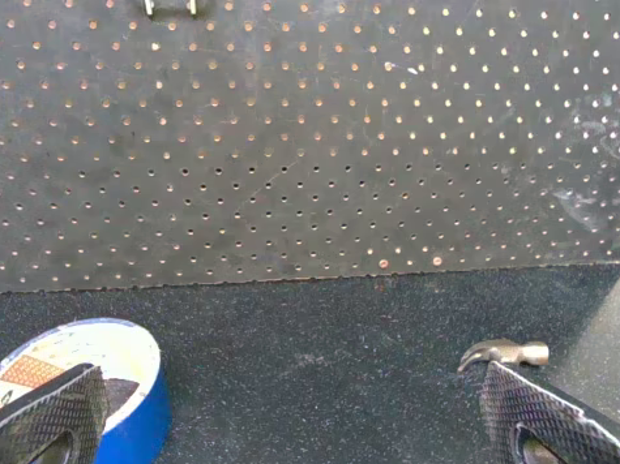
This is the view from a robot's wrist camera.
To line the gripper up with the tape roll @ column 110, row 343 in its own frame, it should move 11.9 cm to the left and 11.2 cm down.
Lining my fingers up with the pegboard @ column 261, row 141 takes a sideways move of 3.1 cm to the left.
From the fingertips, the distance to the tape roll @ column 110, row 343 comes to 20.9 cm.
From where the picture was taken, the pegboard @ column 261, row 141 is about 32.9 cm away.
